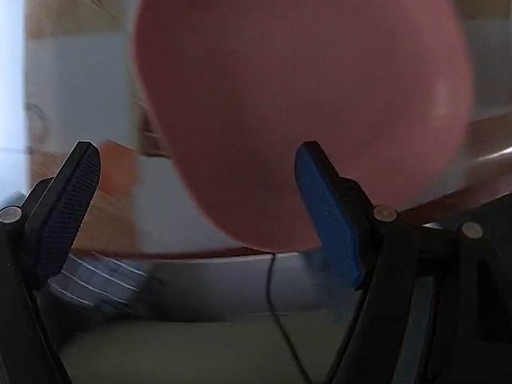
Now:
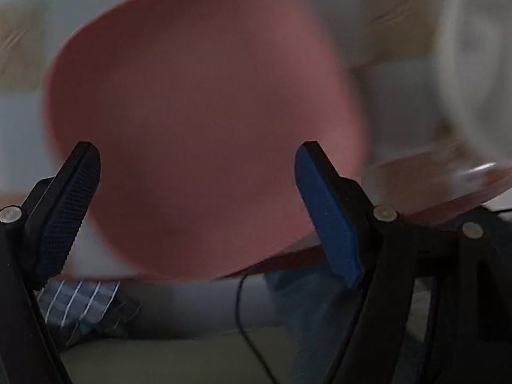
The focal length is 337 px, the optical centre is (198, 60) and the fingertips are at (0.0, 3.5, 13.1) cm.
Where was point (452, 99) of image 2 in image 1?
out of view
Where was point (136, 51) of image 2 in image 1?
out of view
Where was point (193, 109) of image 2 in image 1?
[299, 50]
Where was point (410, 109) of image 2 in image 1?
[491, 69]
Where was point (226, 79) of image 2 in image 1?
[333, 20]
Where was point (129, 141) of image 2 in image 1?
[225, 84]
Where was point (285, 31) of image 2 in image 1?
out of view
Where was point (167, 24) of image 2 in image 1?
out of view
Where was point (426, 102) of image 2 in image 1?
[505, 64]
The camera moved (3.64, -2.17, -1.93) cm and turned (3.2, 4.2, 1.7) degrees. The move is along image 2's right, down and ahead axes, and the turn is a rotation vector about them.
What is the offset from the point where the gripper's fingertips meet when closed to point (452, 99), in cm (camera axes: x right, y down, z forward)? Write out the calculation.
In image 1: out of view, so can't triangulate
Estimated depth ≈ 15.3 cm
Right of the camera ≈ 14.7 cm
Down from the camera ≈ 2.3 cm
From the fingertips = (right, down, depth) - fingertips = (14.7, 2.3, 15.3) - (0.0, 3.5, 13.1) = (14.7, -1.2, 2.2) cm
Between the fingers? no
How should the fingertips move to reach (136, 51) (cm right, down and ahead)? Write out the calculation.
In image 1: out of view, so can't triangulate
Estimated depth ≈ 17.4 cm
Right of the camera = (x - centre x) × depth / focal length = (136 - 198) × 17.4 / 337 = -3.2 cm
Down from the camera = (y - centre y) × depth / focal length = (51 - 60) × 17.4 / 337 = -0.5 cm
From the fingertips = (right, down, depth) - fingertips = (-3.2, -0.5, 17.4) - (0.0, 3.5, 13.1) = (-3.2, -4.0, 4.3) cm
Between the fingers? no
